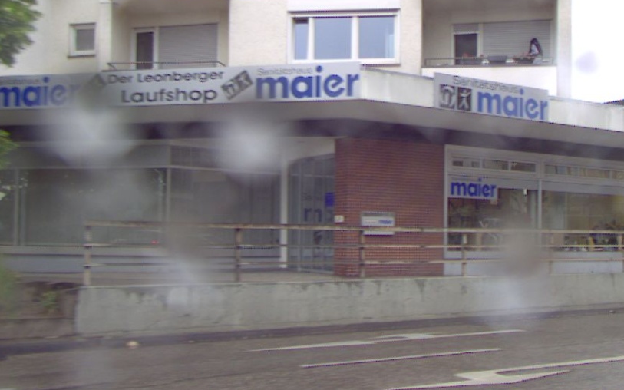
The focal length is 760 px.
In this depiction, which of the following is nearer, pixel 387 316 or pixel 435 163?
pixel 387 316

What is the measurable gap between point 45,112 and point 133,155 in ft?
6.37

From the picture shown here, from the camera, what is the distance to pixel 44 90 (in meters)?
14.6

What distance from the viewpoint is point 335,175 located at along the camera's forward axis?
1514 centimetres

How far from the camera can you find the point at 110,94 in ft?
46.9

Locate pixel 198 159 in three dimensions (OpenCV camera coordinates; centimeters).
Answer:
(-249, -75, 1651)

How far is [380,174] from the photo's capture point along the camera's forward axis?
50.2 ft

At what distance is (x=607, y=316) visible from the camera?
531 inches

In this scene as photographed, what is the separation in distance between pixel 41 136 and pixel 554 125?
441 inches

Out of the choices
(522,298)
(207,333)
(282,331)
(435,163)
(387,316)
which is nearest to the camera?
(207,333)

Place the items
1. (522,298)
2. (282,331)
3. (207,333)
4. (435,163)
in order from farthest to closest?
(435,163), (522,298), (282,331), (207,333)

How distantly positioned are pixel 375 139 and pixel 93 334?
717 cm

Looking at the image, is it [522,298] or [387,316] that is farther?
[522,298]

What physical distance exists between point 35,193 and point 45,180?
395 millimetres

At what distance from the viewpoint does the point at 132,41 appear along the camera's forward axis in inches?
865

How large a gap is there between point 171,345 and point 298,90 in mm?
4993

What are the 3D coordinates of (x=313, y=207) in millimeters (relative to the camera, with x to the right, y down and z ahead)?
(21, 289, 17413)

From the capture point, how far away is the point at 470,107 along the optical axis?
48.0ft

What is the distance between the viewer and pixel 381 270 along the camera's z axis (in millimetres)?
15282

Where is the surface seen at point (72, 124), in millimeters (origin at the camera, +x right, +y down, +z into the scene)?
(-5100, -1428, 16055)

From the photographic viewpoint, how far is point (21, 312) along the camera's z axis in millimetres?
10537

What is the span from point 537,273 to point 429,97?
4.16 m

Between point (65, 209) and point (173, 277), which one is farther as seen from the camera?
point (65, 209)
